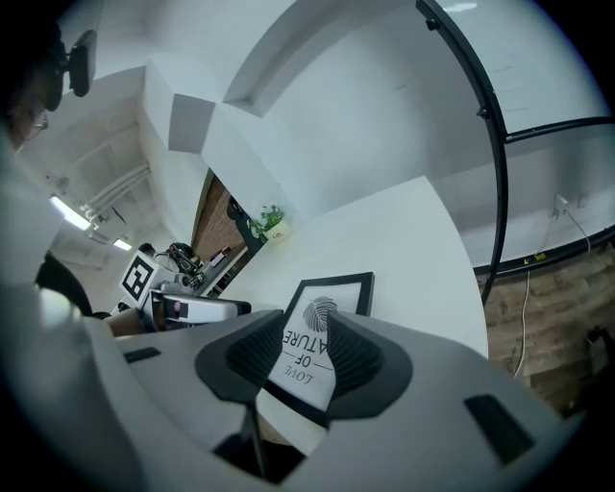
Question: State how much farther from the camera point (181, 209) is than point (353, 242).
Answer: Approx. 137.6 centimeters.

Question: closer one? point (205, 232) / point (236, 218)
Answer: Point (236, 218).

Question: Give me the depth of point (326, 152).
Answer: Approx. 60.0 centimeters.

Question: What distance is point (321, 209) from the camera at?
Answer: Approx. 73.4 centimeters.

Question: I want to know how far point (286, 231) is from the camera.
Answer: Approx. 66.1 centimeters.

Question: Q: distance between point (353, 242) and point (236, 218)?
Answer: Approx. 101.8 centimeters.

